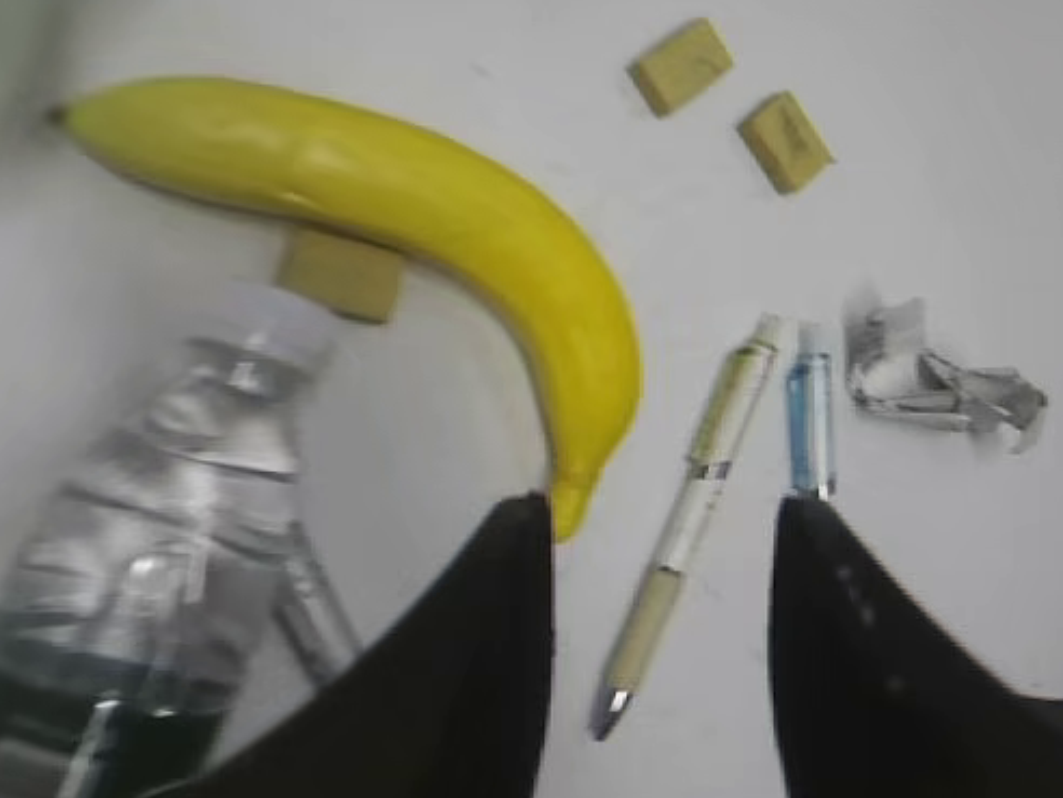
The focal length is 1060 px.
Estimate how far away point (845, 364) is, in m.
0.392
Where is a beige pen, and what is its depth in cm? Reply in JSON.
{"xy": [683, 524], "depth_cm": 35.2}
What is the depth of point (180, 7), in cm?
29.1
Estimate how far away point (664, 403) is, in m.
0.353
